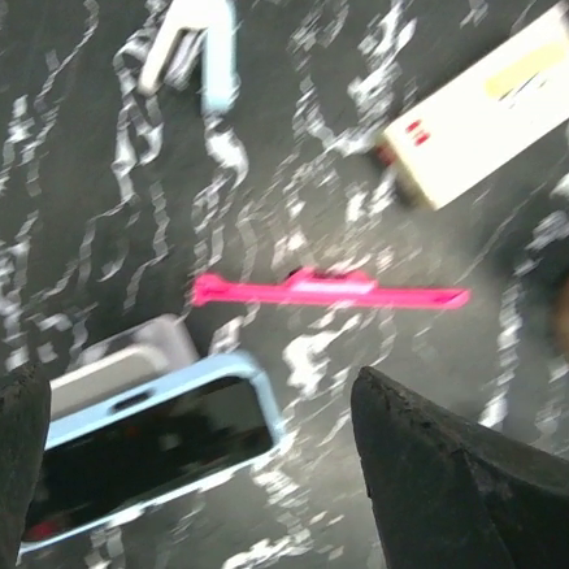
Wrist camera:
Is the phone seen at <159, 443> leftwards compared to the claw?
Yes
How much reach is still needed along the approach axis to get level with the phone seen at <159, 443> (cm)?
3.3
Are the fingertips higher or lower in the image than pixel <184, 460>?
Higher
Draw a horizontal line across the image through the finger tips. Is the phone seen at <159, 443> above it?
No
